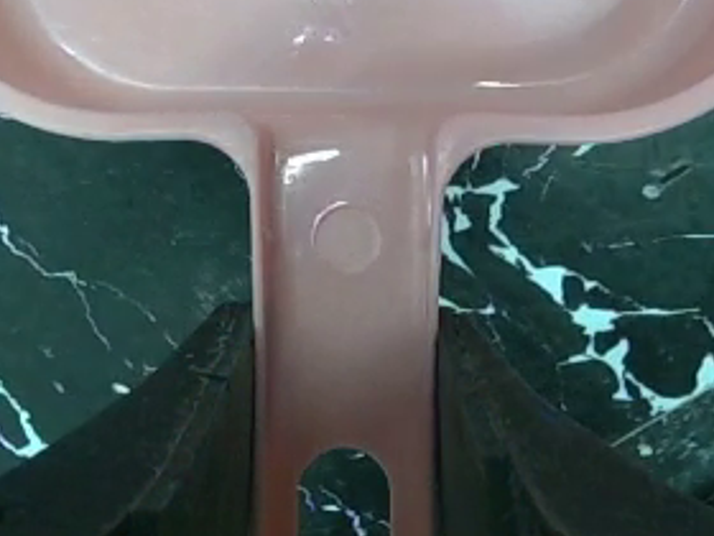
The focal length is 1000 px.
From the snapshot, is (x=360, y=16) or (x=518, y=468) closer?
(x=518, y=468)

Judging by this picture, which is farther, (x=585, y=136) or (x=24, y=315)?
(x=24, y=315)

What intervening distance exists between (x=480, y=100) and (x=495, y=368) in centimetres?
5.5

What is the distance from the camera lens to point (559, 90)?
0.157 metres

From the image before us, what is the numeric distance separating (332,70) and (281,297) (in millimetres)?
41

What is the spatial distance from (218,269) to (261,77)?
0.069m

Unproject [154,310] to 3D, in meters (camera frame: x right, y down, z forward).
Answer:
(-0.046, 0.009, 0.229)

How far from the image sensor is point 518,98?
15.7 cm

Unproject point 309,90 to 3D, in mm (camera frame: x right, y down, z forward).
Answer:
(-8, -29, 162)

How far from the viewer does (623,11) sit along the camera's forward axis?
15.6 cm

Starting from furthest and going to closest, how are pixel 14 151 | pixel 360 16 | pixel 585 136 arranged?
pixel 14 151 > pixel 360 16 > pixel 585 136

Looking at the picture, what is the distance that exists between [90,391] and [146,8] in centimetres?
10.9

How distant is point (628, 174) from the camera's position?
0.674 feet

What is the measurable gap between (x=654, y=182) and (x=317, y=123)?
9.5 centimetres

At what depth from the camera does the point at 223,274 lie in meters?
0.223

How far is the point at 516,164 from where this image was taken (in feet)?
0.677

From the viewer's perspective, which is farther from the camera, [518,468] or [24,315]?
[24,315]

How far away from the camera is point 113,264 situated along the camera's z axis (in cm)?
22.5

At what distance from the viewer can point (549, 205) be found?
0.687 ft

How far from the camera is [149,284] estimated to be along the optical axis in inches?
8.89

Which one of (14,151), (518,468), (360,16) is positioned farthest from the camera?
(14,151)

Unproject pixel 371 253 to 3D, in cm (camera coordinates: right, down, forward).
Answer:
(0.2, -0.2, 14.1)
